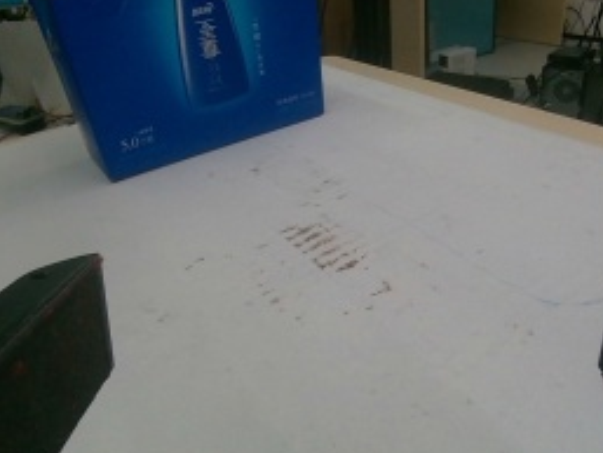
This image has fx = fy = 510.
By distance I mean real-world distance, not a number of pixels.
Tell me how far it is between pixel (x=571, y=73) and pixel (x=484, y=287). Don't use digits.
One hundred sixty centimetres
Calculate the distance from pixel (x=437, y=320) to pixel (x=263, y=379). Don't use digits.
Ten centimetres
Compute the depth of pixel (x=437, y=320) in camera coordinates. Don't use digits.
Twenty-eight centimetres
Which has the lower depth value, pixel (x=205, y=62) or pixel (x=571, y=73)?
Pixel (x=205, y=62)
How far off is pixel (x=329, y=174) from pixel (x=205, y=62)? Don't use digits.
Seventeen centimetres
